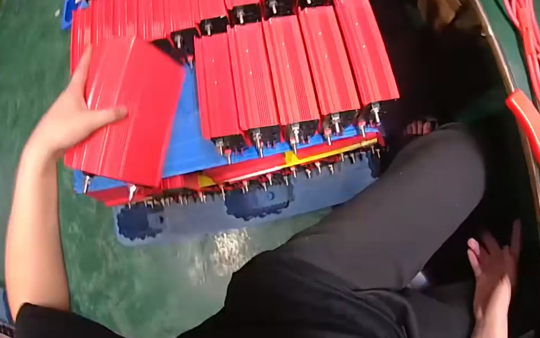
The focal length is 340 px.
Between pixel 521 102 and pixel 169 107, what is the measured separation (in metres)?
0.505

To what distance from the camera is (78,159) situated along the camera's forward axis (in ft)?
1.378

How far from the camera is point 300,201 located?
1006mm

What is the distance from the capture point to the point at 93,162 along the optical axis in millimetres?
419

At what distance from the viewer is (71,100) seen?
1.223ft

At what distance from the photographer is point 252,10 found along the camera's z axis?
2.006ft

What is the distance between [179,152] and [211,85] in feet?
0.741

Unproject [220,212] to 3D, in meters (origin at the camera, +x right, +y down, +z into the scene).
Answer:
(-0.172, 0.156, 1.180)

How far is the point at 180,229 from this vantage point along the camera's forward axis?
117.4 cm

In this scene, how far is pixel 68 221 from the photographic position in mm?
1405

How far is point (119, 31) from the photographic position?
0.659m

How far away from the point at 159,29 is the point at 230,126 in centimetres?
27.1

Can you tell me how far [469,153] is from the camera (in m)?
0.484

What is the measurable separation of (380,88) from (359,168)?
1.532ft

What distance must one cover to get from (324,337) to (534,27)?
1.484 feet

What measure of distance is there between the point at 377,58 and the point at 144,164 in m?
0.411

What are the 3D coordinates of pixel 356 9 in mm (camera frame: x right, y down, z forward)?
(156, -277, 534)

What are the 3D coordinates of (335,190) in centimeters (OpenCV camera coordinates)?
(18.7, 6.5, 96.6)
